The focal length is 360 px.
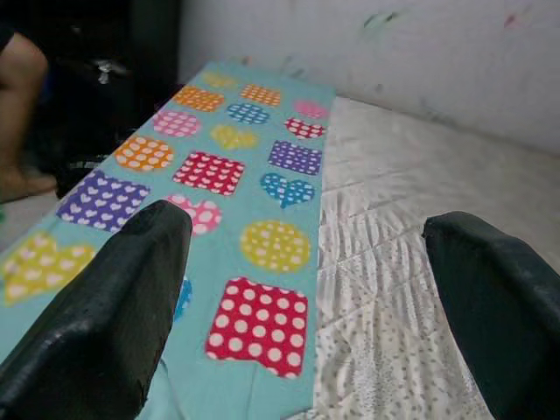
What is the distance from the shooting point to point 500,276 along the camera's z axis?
6.9 centimetres

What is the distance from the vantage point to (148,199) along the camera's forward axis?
2.223ft

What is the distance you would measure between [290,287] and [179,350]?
0.20m

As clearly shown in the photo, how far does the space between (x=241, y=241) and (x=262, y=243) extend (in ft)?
0.12

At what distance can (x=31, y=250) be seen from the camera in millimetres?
533

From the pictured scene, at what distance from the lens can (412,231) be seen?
30.90 inches

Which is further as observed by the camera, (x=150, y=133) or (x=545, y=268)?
(x=150, y=133)

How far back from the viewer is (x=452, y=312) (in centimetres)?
9.0

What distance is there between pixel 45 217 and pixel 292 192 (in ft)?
1.53

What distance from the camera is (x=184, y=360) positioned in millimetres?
450

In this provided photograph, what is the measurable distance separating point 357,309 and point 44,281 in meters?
0.46

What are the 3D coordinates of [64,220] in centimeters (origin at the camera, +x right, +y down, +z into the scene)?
(-35.6, 2.3, 59.1)

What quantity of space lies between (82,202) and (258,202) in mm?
324

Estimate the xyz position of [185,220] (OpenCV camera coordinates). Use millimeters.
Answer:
(-25, 3, 95)

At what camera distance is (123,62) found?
108.6cm

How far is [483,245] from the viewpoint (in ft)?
0.25

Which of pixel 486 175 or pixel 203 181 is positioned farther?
pixel 486 175

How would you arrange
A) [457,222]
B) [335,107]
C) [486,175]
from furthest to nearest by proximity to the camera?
[335,107]
[486,175]
[457,222]

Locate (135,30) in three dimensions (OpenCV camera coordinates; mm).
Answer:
(-418, -509, 1029)

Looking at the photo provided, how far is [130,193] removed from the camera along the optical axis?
68.1cm

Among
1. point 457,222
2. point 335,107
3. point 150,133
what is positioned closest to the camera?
point 457,222

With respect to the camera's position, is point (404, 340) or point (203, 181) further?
point (203, 181)

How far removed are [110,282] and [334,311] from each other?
0.54 m
